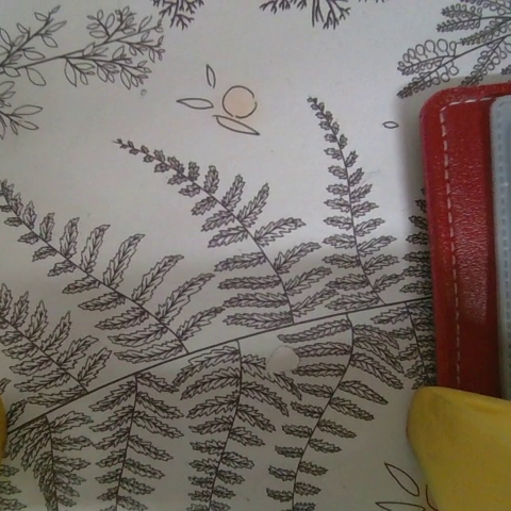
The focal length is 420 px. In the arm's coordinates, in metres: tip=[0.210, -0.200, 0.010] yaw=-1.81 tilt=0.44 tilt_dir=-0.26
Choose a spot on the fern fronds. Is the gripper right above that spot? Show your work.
Fern fronds: at (180, 309)
Where the gripper would land: (212, 407)
Error right in the picture: about -0.006 m
Error up in the picture: about 0.022 m
Picture right, in the arm's axes = (cos(yaw), sin(yaw)) = (cos(-1.81), sin(-1.81)) = (-0.237, -0.972)
Picture up, in the arm's axes = (-sin(yaw), cos(yaw)) = (0.972, -0.237)
Move = error right * picture right + error up * picture up = -0.006 * (-0.237, -0.972) + 0.022 * (0.972, -0.237) = (0.023, 0.001) m
New position = tip + move = (0.210, -0.200) + (0.023, 0.001) = (0.233, -0.199) m
Length of the move = sqrt(0.023^2 + 0.001^2) = 0.023 m
Lined up (within 0.02 m)? 0.023 >= 0.02, so no
